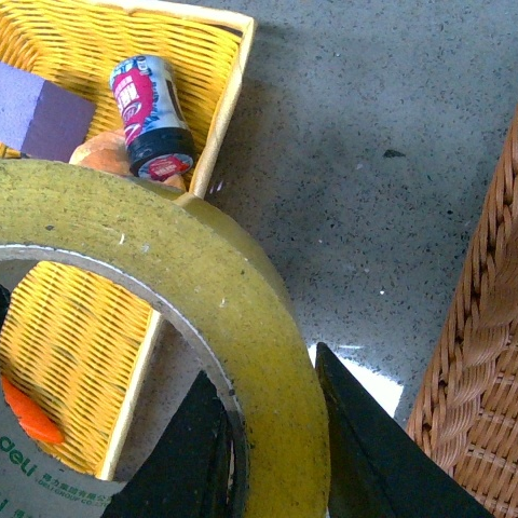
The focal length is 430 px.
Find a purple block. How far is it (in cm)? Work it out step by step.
Position in the image: (29, 113)
Opposite edges: (17, 149), (47, 81)
Size in pixels = √((47 - 17)² + (149 - 81)²) = 74 px
Physical size ≈ 5.6 cm
Depth = focal length · physical size / size in pixels = 430 · 5.6 / 74 = 32.5 cm
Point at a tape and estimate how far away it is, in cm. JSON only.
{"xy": [185, 258], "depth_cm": 7.4}
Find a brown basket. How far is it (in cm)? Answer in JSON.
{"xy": [487, 420], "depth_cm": 24.1}
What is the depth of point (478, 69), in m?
0.258
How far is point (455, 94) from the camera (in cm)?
26.3
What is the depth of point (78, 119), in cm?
35.3
